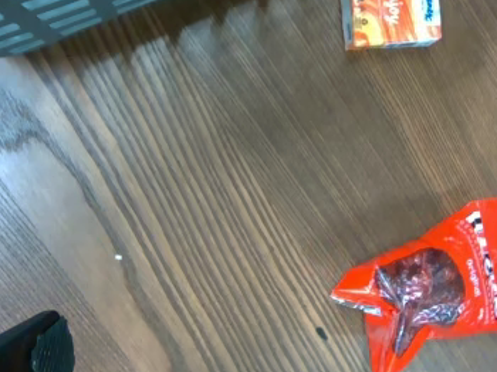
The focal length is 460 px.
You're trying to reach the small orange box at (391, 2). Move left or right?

right

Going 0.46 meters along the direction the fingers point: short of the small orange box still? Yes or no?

no

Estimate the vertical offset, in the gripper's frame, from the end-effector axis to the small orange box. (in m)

up 0.04 meters

